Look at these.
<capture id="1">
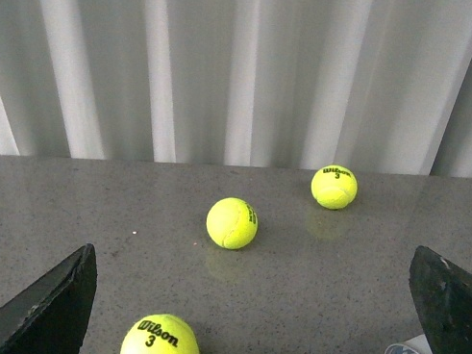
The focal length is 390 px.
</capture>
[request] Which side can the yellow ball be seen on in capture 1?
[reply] left
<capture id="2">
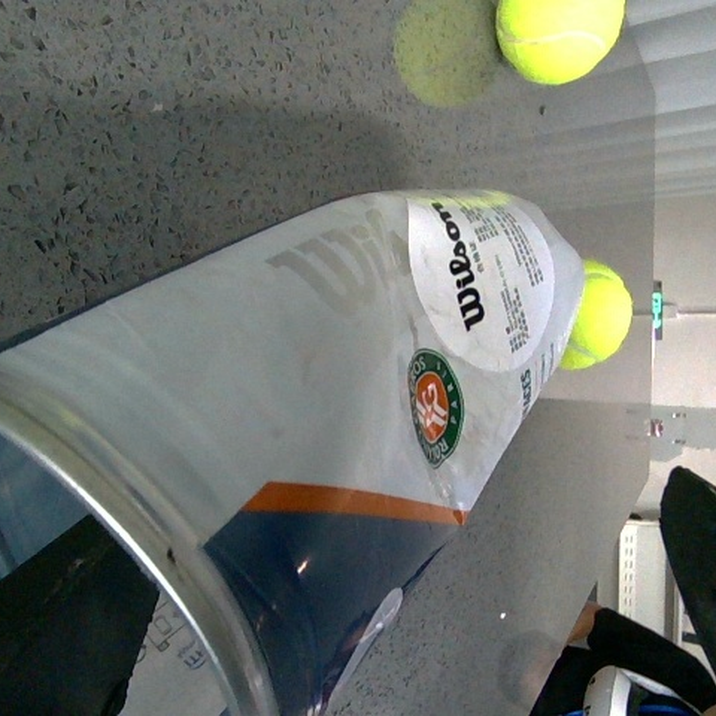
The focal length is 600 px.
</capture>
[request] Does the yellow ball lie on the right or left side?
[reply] right
